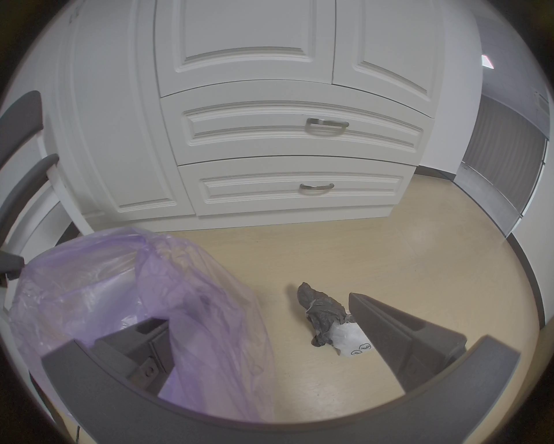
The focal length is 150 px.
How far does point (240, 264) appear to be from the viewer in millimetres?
439

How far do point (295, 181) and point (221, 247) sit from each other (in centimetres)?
32.0

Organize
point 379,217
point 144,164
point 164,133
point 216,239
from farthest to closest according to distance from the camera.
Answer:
point 379,217 → point 216,239 → point 144,164 → point 164,133

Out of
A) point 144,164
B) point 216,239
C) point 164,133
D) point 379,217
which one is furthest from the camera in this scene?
point 379,217

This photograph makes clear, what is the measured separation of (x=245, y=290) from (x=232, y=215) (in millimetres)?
252

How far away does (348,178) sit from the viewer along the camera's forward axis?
0.437 metres

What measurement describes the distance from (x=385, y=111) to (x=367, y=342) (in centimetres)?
54.9

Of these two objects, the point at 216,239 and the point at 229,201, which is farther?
the point at 216,239

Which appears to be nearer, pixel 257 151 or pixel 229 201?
pixel 257 151

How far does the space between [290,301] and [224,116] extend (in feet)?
1.567

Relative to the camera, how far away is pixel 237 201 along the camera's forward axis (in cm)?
45.6

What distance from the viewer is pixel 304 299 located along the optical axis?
28.2 centimetres

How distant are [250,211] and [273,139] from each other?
237 millimetres

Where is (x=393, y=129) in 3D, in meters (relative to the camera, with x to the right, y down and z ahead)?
(0.336, -0.268, 0.321)

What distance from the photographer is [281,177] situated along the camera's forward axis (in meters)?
0.420

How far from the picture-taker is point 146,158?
0.316m

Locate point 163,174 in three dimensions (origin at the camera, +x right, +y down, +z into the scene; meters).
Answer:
(-0.333, -0.139, 0.361)

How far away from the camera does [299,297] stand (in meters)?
0.290

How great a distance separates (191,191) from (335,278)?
0.499m

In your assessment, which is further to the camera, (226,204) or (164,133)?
(226,204)

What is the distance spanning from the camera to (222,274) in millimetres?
406

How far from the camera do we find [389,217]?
1.973 ft

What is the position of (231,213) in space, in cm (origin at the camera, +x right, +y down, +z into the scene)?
(-15.5, -3.0, 50.1)
